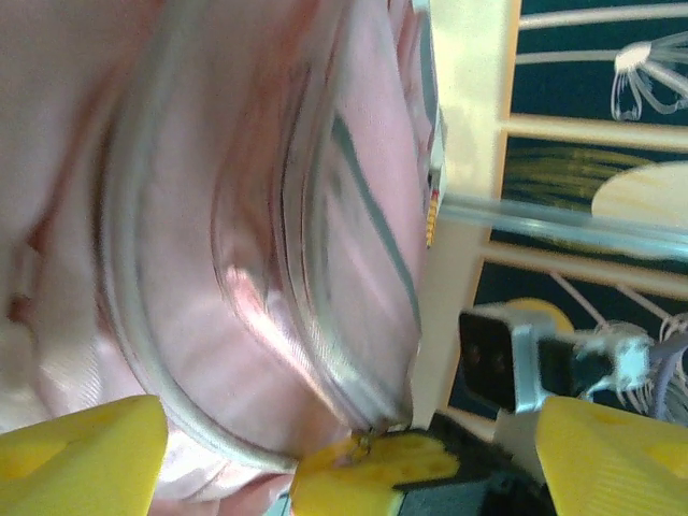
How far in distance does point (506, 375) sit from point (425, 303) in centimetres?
69.6

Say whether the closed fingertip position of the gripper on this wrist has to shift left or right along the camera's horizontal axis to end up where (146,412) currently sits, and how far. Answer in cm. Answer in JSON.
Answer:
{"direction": "left", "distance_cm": 3.9}

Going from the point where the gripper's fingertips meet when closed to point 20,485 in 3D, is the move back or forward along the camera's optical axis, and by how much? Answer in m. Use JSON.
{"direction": "back", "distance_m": 0.035}

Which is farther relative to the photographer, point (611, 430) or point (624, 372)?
point (624, 372)

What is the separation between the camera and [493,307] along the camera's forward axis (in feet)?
0.671

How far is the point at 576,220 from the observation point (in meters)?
0.840

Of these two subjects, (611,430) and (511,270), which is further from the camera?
(511,270)

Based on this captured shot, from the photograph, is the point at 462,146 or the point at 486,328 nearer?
the point at 486,328

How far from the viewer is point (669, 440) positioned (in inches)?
2.85

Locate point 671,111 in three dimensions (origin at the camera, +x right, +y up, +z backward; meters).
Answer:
(0.443, 0.201, -0.566)

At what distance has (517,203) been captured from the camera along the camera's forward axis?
875 mm

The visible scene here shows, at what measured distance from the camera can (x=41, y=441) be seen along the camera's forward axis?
0.069 meters

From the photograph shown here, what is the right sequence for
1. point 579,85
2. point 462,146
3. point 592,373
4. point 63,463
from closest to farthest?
point 63,463, point 592,373, point 579,85, point 462,146

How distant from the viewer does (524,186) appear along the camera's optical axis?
0.818 meters

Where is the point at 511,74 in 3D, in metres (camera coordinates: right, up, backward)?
(0.239, 0.262, -0.596)

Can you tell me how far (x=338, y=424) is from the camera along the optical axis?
0.571 feet

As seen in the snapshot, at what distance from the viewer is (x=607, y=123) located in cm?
61.6

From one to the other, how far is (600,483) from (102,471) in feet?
0.269

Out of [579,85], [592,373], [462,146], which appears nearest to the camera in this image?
[592,373]

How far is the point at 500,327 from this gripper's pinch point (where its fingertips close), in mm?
112

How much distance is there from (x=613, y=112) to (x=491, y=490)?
0.622 m

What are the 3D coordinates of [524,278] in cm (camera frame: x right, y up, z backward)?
(36.6, -3.7, -85.3)

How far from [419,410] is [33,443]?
30.97 inches

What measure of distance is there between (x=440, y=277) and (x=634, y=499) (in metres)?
0.839

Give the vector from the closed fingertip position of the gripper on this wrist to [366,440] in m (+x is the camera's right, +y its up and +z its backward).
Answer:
(0.009, -0.043, -0.087)

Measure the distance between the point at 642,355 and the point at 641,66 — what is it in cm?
51.1

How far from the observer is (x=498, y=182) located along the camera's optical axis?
0.830 meters
